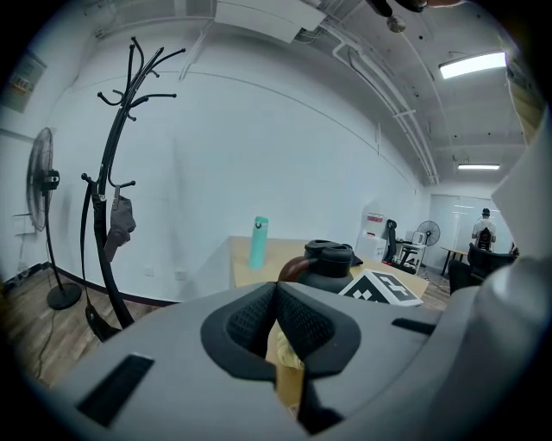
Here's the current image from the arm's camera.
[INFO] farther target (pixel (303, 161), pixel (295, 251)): pixel (303, 161)
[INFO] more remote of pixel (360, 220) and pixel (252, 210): pixel (360, 220)
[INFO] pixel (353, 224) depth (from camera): 168 cm
